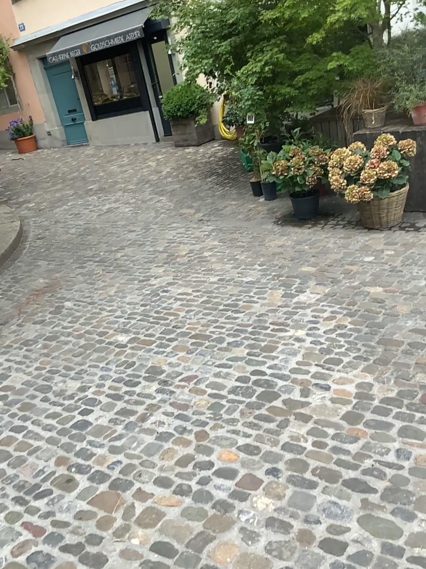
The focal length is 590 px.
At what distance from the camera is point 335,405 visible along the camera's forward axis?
2.72 meters

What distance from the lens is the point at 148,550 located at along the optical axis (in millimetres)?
2084

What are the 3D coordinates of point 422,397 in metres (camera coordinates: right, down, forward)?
(0.93, 0.50, 2.66)

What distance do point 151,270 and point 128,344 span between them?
134 centimetres

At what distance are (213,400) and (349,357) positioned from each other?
758mm

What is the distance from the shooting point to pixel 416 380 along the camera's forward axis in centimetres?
280

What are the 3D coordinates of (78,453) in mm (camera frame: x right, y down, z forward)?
(-614, 769, 2718)

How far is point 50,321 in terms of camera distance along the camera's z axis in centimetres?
432

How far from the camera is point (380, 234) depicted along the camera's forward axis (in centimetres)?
489

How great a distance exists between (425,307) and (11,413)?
2.40 m

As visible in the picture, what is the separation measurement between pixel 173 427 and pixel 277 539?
860 millimetres

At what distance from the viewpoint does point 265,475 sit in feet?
7.73

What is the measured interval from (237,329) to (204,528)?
1623 mm

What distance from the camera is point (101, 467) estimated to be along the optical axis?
2.59m

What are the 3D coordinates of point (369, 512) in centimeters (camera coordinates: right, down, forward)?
(55, 79, 209)

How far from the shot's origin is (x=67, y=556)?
2.13 m

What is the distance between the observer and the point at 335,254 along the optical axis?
4599 millimetres
